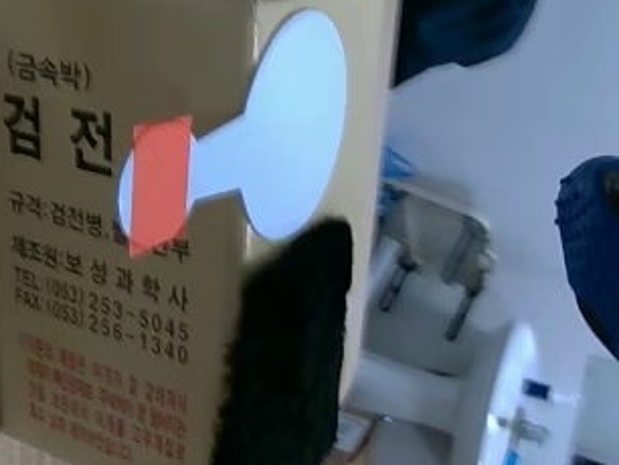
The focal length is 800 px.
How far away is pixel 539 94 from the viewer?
1.710 m

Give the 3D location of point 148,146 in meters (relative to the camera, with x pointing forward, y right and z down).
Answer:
(0.177, -0.036, -0.019)

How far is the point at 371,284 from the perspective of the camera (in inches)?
99.90

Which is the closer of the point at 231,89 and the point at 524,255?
the point at 231,89

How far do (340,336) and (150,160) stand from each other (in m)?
0.136

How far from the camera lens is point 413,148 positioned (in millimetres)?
2121

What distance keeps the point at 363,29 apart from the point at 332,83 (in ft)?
0.098

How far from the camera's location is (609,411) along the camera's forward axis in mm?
2597

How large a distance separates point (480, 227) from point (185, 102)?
6.790ft

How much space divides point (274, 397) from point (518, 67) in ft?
4.995

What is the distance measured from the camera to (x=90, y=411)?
0.281 meters

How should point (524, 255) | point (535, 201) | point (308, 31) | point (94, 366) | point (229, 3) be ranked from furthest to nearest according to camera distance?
point (524, 255), point (535, 201), point (94, 366), point (308, 31), point (229, 3)

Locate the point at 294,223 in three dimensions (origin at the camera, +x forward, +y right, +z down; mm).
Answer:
(257, -5, -3)

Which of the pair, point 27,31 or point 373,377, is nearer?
point 27,31

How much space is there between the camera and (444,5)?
2.280ft

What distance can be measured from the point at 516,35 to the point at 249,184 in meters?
0.628

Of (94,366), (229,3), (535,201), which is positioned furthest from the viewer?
(535,201)

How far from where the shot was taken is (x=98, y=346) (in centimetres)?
26.9

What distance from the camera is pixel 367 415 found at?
2.387 meters

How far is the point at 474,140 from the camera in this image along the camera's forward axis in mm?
1977

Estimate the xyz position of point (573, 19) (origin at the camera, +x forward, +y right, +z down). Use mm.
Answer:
(1470, 500, -405)

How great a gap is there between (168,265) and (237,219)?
30 mm
